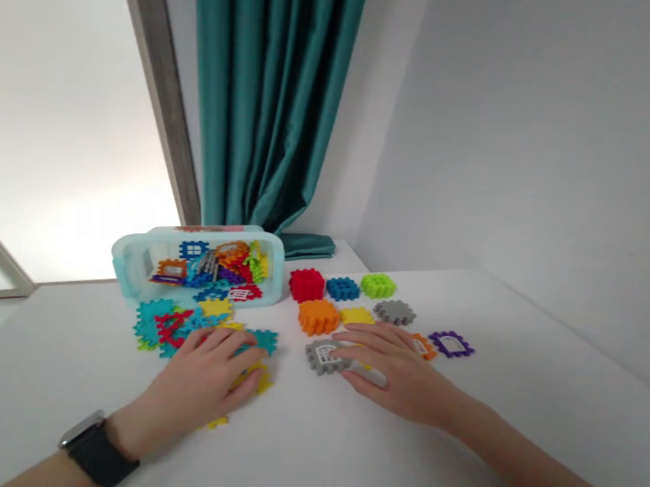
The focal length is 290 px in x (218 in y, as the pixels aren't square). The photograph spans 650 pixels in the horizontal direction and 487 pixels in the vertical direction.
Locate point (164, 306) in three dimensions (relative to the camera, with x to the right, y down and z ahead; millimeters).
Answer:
(-257, 135, 434)

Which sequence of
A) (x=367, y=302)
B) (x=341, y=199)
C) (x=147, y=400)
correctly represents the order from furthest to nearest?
1. (x=341, y=199)
2. (x=367, y=302)
3. (x=147, y=400)

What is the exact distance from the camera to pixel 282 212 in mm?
1115

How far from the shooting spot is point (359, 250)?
124.0 centimetres

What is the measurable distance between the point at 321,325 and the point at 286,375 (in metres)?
0.10

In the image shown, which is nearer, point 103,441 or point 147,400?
point 103,441

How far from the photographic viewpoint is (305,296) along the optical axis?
0.49 meters

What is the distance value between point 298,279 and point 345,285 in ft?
0.32

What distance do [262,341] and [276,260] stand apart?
0.528 feet

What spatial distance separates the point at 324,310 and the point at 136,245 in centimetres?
31.9

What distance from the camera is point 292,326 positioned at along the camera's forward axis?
456 mm

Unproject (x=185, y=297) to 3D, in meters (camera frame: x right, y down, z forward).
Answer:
(-0.237, 0.123, 0.464)

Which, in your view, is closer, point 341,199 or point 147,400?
point 147,400

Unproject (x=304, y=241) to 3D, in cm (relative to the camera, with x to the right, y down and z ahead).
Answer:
(-9.0, -1.2, 119.9)

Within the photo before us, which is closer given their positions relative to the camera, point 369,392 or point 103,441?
point 103,441

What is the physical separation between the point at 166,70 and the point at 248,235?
716 millimetres

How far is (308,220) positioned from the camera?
4.301 feet

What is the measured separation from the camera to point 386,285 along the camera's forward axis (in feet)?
1.77

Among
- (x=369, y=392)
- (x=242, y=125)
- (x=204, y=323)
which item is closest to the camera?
(x=369, y=392)

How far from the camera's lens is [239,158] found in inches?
31.71

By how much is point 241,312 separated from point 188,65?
0.86 m

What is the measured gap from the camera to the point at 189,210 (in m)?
1.04

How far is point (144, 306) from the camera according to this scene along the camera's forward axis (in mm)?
423
